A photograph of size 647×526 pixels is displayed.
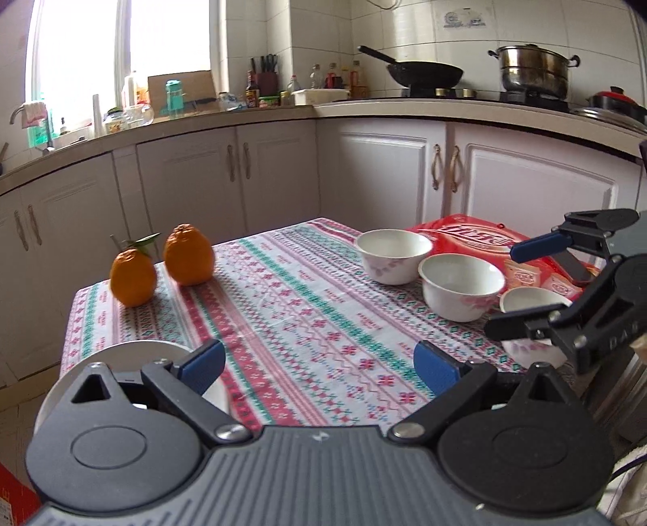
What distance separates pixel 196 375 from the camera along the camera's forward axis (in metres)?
0.11

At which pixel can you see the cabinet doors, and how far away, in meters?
[538,186], 0.615 meters

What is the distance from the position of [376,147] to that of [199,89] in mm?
957

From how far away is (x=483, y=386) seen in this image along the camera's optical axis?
0.08 meters

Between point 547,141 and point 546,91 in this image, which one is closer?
point 547,141

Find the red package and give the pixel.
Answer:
[485,239]

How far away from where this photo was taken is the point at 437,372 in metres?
0.12

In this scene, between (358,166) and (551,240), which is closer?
(551,240)

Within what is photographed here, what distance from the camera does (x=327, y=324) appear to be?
13.85 inches

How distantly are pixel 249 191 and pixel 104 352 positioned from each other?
39.57 inches

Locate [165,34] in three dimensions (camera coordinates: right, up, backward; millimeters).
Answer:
(-833, 1273, -1076)

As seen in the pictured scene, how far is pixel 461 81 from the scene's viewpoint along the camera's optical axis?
105.4 centimetres

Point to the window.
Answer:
[121, 45]

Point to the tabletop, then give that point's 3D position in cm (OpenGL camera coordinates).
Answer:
(307, 308), at (-1.6, -4.6, -38.3)

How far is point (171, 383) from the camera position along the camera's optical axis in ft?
0.28

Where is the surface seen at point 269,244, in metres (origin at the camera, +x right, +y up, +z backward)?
(-0.098, 0.052, -0.571)

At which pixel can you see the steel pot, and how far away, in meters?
[534,73], 0.602 meters

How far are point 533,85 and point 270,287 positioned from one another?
979 mm

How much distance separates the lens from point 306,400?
253 millimetres

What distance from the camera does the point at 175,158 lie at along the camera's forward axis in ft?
3.02

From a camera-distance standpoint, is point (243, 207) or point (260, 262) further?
point (243, 207)

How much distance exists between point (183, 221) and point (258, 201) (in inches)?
12.62
